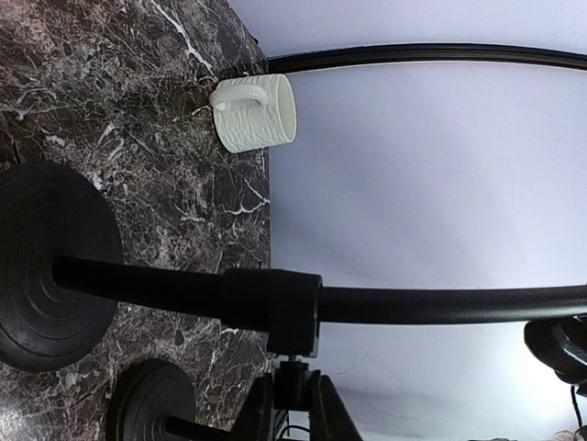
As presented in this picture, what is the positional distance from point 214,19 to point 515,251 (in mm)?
668

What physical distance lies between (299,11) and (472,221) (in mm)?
511

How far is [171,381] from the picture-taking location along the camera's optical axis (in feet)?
0.777

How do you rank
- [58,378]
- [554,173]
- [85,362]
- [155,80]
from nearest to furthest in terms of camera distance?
[58,378] < [85,362] < [155,80] < [554,173]

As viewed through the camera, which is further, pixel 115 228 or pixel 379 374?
pixel 379 374

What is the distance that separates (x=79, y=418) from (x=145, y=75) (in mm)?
282

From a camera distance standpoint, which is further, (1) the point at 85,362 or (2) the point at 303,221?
(2) the point at 303,221

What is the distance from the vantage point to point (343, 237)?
611mm

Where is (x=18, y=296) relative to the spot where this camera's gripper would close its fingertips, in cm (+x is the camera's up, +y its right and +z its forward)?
(1.7, -13.7, 2.3)

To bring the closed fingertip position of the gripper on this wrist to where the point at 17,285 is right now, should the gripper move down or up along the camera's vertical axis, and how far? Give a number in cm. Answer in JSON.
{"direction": "up", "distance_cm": 2.2}

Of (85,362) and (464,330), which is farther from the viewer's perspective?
(464,330)

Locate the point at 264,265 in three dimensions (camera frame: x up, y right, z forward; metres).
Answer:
(-0.075, -0.036, 0.534)

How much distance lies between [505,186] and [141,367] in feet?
2.188

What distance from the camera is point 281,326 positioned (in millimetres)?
95

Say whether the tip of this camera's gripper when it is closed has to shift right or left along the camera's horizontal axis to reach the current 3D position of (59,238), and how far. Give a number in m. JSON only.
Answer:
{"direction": "left", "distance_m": 0.130}

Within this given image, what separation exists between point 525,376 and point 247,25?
0.915 m

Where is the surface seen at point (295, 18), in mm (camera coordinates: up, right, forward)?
(372, 19, 497)

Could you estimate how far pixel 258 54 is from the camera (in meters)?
0.534

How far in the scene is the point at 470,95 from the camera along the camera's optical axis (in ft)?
1.807

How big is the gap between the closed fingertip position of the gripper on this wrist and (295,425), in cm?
63.6

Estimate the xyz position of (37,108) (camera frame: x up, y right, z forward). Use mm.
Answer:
(70, -153, 143)

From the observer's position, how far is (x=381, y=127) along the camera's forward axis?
602 mm

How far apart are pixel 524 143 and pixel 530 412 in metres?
0.601

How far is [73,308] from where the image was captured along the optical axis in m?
0.146

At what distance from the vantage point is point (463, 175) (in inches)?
21.73

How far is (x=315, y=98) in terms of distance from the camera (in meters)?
0.641

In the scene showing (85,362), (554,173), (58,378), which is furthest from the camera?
(554,173)
